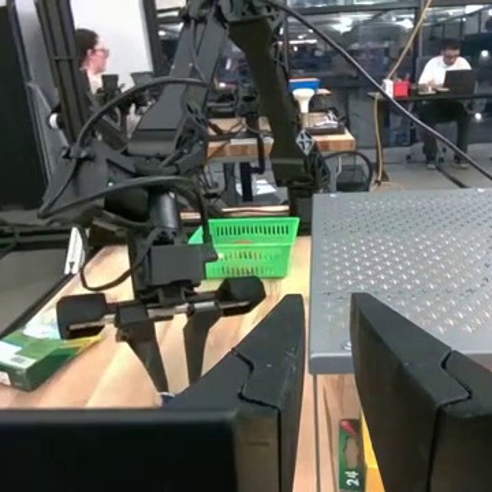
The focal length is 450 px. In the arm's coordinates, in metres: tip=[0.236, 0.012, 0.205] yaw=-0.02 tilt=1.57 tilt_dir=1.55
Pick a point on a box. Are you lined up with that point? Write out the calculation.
Box: at (19, 361)
Spot straight below the gripper: below the picture
Gap right in the picture ≈ -0.293 m
Gap up in the picture ≈ 0.267 m
Picture right, in the arm's axes = (cos(yaw), sin(yaw)) = (cos(-0.02), sin(-0.02)) = (1.000, -0.020)
Picture up, in the arm's axes = (-sin(yaw), cos(yaw)) = (0.020, 1.000)
Move = gap right × picture right + gap up × picture up = -0.293 × (1.000, -0.020) + 0.267 × (0.020, 1.000) = (-0.288, 0.273) m
New position = tip + move = (0.236, 0.012) + (-0.288, 0.273) = (-0.052, 0.285) m
Distance to move = √((-0.288)² + 0.273²) = 0.397 m
Lined up (within 0.02 m)? 0.397 ≥ 0.02, so no
